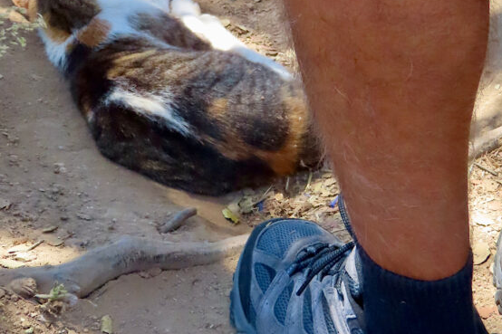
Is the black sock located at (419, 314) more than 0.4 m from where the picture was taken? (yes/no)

Yes.

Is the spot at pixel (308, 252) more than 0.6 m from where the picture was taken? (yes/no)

Yes.

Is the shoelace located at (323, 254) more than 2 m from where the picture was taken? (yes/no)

No.

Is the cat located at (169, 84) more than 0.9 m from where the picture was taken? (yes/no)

Yes.

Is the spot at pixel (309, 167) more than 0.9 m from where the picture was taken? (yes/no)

Yes.

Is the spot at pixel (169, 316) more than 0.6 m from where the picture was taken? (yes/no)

Yes.

